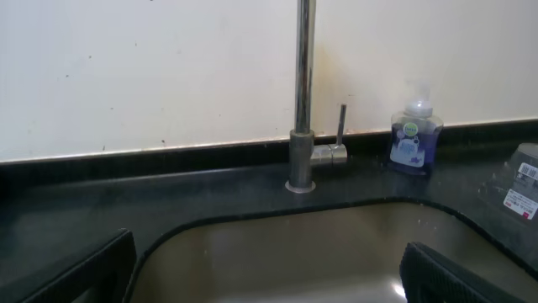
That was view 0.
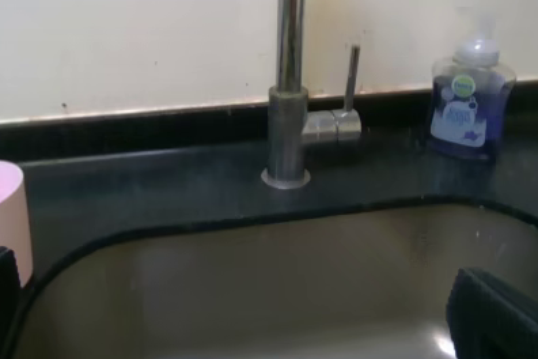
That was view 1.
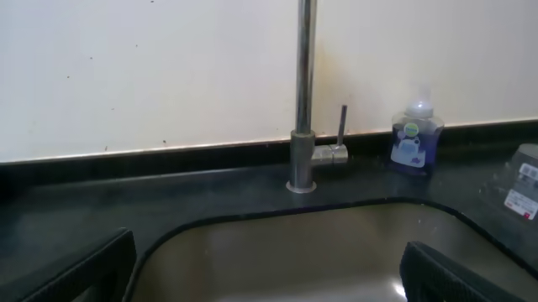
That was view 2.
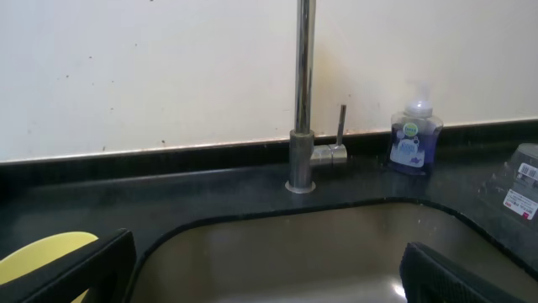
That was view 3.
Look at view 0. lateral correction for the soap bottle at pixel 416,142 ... right
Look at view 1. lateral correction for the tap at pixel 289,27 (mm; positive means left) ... -41
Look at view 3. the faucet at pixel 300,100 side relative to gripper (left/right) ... right
